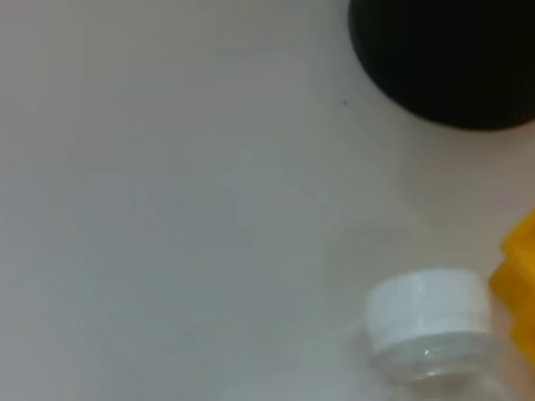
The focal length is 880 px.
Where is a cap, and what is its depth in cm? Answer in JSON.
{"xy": [429, 302], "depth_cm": 21.7}
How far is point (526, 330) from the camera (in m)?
0.220
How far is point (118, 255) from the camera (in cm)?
25.7
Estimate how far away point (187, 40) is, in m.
0.284
